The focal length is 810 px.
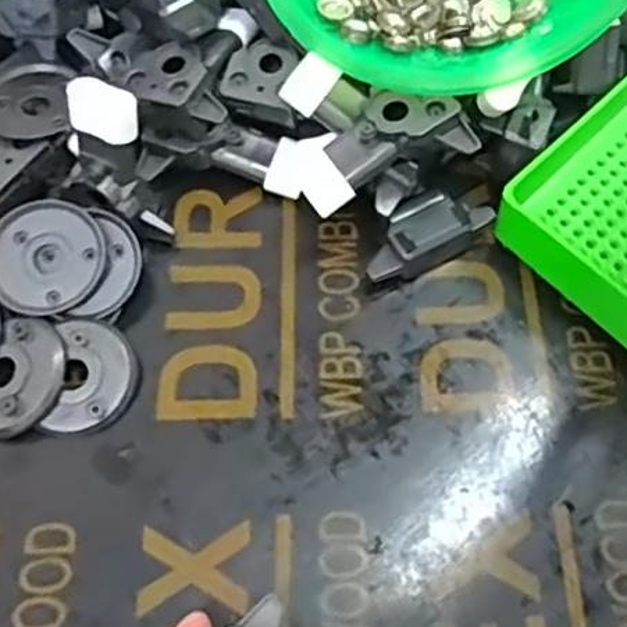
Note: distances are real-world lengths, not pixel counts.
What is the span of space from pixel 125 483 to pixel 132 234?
92 mm

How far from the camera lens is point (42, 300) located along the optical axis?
0.317 metres

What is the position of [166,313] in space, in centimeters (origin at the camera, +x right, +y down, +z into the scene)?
(-5.7, -0.1, 32.8)

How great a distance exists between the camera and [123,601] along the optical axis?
290 mm

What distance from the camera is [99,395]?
310 millimetres

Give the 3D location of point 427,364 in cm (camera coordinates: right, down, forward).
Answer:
(4.5, 1.9, 31.7)

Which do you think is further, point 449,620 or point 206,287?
point 206,287

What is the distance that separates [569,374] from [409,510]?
8.1 cm

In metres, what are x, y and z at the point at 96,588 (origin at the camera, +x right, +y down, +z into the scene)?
(-0.070, 0.089, 0.292)

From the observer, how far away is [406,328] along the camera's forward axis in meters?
0.322

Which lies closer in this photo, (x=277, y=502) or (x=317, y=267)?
(x=277, y=502)

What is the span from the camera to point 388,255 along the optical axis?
1.051 feet

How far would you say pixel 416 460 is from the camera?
30.5 centimetres

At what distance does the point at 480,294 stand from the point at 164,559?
15.1 centimetres

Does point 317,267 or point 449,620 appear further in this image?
point 317,267

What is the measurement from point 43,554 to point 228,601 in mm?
64

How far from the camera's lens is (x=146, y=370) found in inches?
12.55

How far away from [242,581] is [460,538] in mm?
76

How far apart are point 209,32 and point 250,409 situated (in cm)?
15.4

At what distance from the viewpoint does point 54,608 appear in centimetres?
29.0

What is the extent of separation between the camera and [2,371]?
1.011 feet
